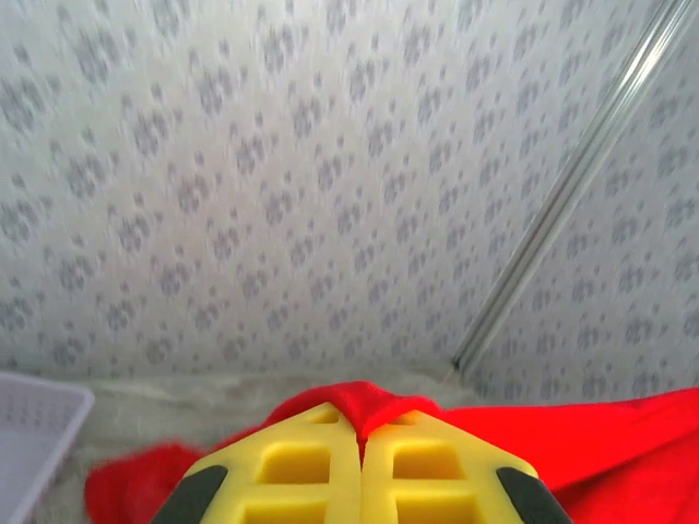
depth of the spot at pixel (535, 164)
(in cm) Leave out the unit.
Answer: 77.0
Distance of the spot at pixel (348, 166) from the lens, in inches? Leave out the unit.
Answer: 24.0
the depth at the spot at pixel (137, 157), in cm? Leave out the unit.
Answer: 48.6
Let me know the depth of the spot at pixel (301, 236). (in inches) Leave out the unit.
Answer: 25.2
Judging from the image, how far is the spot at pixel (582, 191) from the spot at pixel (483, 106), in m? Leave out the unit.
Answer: 0.298
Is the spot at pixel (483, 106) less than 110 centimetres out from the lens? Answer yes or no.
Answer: Yes.
